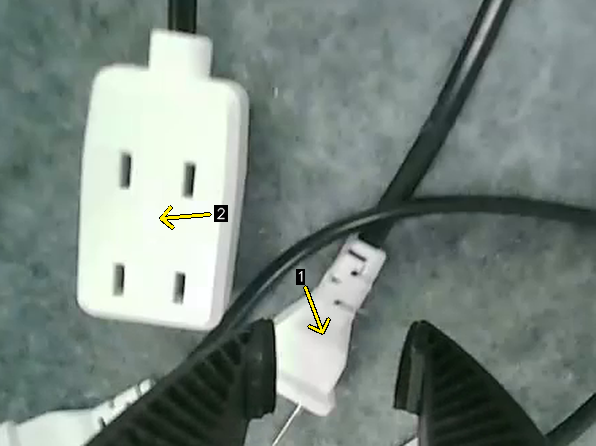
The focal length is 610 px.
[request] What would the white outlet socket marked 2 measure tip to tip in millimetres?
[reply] 57 millimeters
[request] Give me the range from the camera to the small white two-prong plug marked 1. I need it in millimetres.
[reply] 136 millimeters
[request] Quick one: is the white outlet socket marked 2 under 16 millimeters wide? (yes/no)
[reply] no
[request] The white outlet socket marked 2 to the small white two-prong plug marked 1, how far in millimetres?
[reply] 43 millimeters
